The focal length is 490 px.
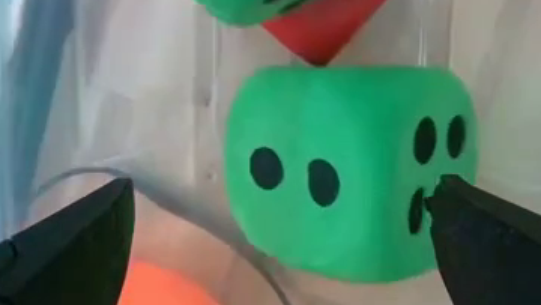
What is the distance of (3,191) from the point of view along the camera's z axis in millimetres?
299

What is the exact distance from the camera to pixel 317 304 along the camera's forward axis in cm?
28.5

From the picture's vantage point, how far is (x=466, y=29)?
0.807ft

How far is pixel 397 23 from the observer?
0.820ft

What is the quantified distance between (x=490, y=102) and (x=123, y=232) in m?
0.211

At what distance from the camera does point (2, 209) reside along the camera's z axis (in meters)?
0.302

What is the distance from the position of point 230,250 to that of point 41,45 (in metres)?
0.164

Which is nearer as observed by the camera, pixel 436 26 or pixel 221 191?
pixel 436 26

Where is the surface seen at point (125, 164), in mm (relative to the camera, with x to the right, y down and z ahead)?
(-86, 7, 284)

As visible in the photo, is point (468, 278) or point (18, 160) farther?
point (18, 160)

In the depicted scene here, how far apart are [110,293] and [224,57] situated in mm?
188

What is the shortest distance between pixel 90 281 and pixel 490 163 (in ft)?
0.738

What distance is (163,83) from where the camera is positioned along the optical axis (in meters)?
0.271

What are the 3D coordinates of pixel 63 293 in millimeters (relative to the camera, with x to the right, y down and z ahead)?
(-32, 21, 74)

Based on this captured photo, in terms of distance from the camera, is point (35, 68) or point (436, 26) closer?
point (436, 26)

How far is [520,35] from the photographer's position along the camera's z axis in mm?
243

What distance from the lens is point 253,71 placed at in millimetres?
264
